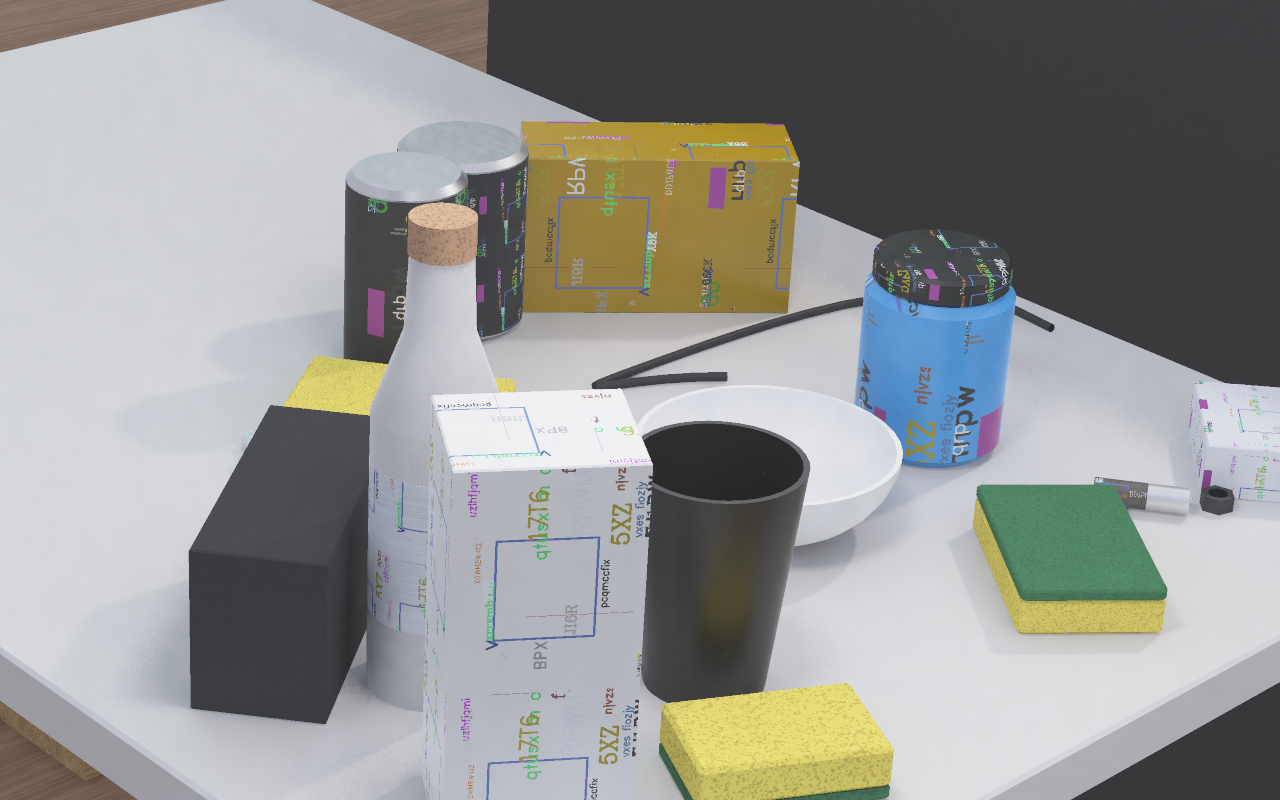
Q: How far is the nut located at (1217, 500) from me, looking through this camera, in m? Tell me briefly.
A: Estimated at 1.6 m.
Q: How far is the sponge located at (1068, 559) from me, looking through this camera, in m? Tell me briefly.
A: Estimated at 1.5 m.
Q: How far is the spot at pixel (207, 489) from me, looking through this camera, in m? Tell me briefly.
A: Estimated at 1.6 m.
